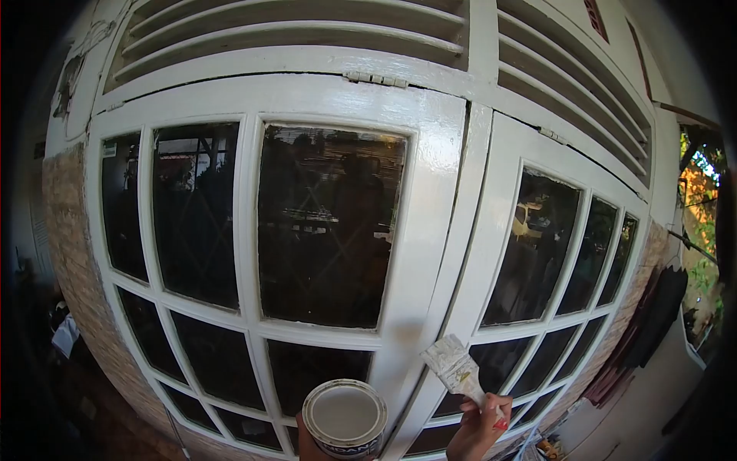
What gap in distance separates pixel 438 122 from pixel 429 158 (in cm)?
5.6

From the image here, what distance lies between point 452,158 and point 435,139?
1.54 inches

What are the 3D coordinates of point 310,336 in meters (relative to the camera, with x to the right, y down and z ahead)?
(-0.110, 0.189, 0.371)

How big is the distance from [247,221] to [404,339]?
0.332 m

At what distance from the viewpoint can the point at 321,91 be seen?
0.925 feet

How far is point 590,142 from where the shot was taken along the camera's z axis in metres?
0.338

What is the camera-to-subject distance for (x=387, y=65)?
0.281 meters

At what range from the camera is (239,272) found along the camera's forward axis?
0.333 m

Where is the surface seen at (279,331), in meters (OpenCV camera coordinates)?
(-0.167, 0.180, 0.364)

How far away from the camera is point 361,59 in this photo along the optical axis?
0.275 metres

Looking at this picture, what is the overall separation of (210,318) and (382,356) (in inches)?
13.35

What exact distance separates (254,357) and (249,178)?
345 millimetres

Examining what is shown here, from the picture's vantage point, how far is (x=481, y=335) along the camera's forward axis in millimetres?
413

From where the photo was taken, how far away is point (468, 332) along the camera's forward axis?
411mm

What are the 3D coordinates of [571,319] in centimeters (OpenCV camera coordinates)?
(57.2, 26.3, 46.3)

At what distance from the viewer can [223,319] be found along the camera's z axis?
1.161 ft

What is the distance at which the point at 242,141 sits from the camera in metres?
0.285

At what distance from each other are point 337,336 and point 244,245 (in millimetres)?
216
